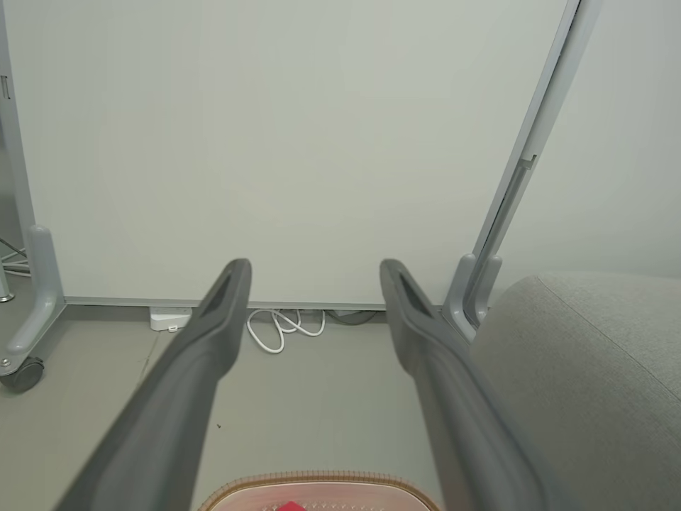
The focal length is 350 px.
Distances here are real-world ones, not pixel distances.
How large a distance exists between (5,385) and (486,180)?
1047 millimetres

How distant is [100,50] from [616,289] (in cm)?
92.8

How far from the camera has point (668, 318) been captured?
0.492 metres

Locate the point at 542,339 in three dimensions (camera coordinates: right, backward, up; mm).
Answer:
(316, -549, -132)

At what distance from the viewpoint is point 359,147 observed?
69.4 centimetres

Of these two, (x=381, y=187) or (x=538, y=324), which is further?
(x=381, y=187)

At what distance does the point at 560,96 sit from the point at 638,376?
0.582 meters

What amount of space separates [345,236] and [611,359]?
51.2cm

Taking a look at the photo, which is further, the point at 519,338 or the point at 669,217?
the point at 669,217

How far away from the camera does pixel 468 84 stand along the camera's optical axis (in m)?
0.676

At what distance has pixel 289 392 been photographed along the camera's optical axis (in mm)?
710

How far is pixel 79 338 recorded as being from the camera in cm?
72.3

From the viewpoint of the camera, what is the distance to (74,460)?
514 millimetres

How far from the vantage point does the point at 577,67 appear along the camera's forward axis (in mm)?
696

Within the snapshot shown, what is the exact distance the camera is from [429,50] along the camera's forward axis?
2.068 ft

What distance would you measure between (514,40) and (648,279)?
0.513 metres

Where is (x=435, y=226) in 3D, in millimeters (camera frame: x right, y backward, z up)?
(226, -825, 69)

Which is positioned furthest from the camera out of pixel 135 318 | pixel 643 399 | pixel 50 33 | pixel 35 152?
pixel 135 318

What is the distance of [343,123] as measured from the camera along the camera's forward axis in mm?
663

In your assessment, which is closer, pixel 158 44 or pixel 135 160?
pixel 158 44

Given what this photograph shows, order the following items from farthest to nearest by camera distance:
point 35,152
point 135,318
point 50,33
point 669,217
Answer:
point 669,217 → point 135,318 → point 35,152 → point 50,33

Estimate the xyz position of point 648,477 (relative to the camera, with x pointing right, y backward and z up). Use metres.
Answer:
(0.340, -0.376, -0.246)

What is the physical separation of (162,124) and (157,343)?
470 mm
